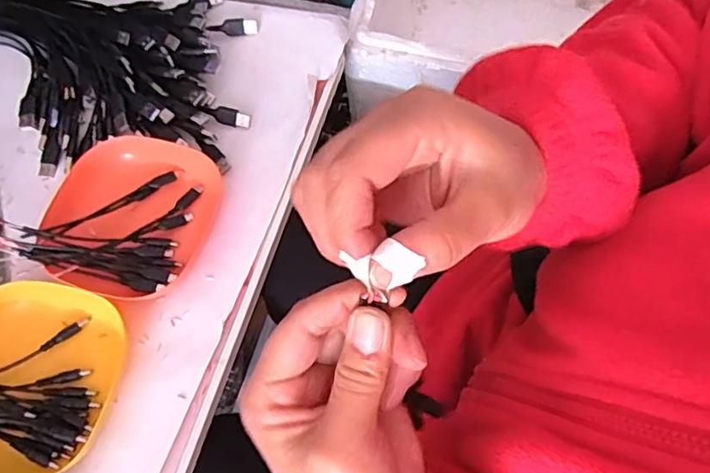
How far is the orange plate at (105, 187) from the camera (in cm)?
46.9
